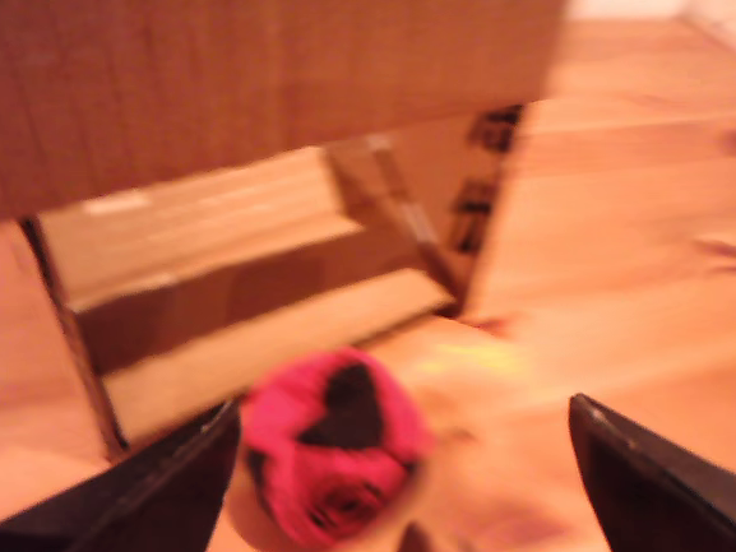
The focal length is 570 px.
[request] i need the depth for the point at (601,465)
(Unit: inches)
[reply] 4 in
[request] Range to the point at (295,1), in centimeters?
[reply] 12 cm
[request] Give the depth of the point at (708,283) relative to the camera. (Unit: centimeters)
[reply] 27 cm
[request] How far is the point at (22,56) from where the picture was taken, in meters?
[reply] 0.10 m
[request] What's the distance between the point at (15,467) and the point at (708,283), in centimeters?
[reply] 29 cm
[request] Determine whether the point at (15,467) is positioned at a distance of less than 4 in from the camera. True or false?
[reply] false
